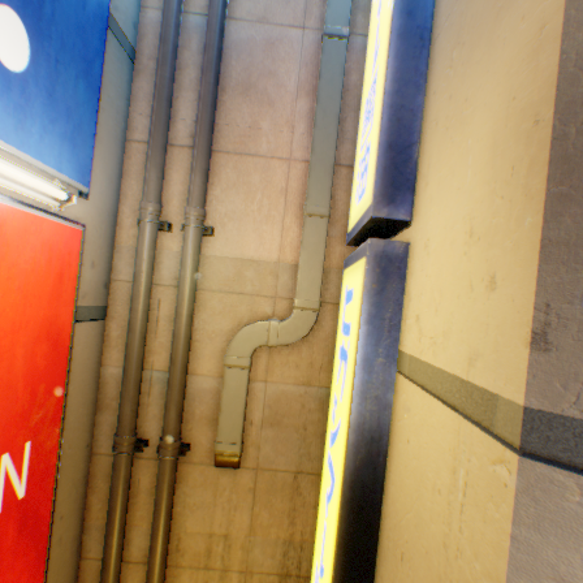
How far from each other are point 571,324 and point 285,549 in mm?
4745

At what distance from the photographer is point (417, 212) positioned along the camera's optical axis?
2998mm

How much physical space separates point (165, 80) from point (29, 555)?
190 inches

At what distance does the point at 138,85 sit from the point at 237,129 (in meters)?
1.26

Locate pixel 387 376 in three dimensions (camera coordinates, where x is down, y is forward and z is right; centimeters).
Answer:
(64, 309, 73)

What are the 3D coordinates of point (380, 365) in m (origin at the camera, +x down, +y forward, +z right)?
(0.55, 3.09, 0.68)

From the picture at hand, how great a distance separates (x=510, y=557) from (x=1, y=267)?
11.3ft

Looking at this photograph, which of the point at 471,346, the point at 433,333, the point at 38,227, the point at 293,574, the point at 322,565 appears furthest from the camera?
the point at 293,574

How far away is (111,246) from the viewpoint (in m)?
4.89

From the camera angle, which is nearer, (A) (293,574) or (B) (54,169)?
(B) (54,169)

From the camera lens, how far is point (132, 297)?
4.65 metres

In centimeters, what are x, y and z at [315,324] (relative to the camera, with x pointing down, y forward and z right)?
(40, 495, 30)

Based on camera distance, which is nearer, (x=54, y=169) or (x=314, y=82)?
(x=54, y=169)

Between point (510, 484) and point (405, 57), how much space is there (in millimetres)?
3002

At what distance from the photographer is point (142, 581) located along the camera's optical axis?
16.1 feet

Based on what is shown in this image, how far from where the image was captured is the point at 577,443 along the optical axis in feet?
4.13

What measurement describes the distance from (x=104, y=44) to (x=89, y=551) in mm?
5498

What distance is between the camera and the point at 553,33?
1.46 meters

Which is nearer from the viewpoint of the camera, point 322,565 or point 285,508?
point 322,565

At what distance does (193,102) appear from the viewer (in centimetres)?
503

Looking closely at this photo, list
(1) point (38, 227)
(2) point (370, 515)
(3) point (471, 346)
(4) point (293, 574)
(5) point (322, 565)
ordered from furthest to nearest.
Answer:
(4) point (293, 574)
(5) point (322, 565)
(1) point (38, 227)
(2) point (370, 515)
(3) point (471, 346)

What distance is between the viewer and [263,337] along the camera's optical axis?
15.9ft

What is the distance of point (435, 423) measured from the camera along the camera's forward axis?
2.17 m
